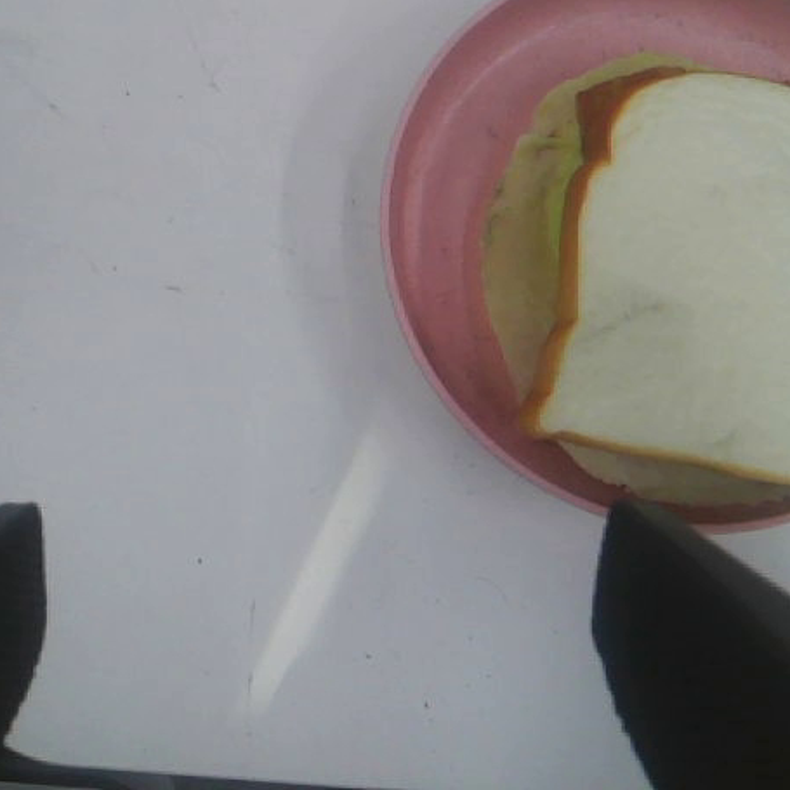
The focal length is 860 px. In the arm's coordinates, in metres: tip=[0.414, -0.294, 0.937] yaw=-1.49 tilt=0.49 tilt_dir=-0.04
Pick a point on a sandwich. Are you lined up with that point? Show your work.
Sandwich: pixel (705, 289)
Where the gripper would land: (278, 490)
Error right in the image ~ 0.137 m
Error up in the image ~ 0.067 m
Image right, in the arm's axes = (cos(yaw), sin(yaw)) = (cos(-1.49), sin(-1.49)) = (0.081, -0.997)
Image up, in the arm's axes = (-sin(yaw), cos(yaw)) = (0.997, 0.081)
Move = error right * image right + error up * image up = 0.137 * (0.081, -0.997) + 0.067 * (0.997, 0.081) = (0.078, -0.131) m
Target = tip + move = (0.414, -0.294) + (0.078, -0.131) = (0.492, -0.425) m
Length of the move = sqrt(0.078**2 + (-0.131)**2) = 0.152 m
Lined up (within 0.02 m)? 0.152 >= 0.02, so no
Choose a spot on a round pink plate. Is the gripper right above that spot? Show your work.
Round pink plate: pixel (445, 183)
Where the gripper would land: (278, 490)
Error right in the image ~ 0.064 m
Error up in the image ~ 0.116 m
Image right, in the arm's axes = (cos(yaw), sin(yaw)) = (cos(-1.49), sin(-1.49)) = (0.081, -0.997)
Image up, in the arm's axes = (-sin(yaw), cos(yaw)) = (0.997, 0.081)
Move = error right * image right + error up * image up = 0.064 * (0.081, -0.997) + 0.116 * (0.997, 0.081) = (0.121, -0.054) m
Target = tip + move = (0.414, -0.294) + (0.121, -0.054) = (0.535, -0.348) m
Length of the move = sqrt(0.121**2 + (-0.054)**2) = 0.133 m
Lined up (within 0.02 m)? 0.133 >= 0.02, so no
